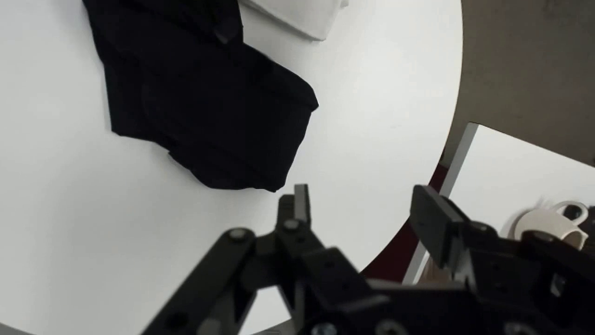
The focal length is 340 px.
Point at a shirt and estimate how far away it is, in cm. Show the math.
Location: (209, 106)
Edge pixels: (107, 96), (315, 96)
Size in pixels = 315 - 107 = 208 px
Physical size ≈ 28.6 cm
Distance = focal length × physical size / size in pixels = 340 × 28.6 / 208 = 46.8 cm
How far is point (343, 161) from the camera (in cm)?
58.9
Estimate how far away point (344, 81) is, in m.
0.546
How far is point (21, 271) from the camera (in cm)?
47.3
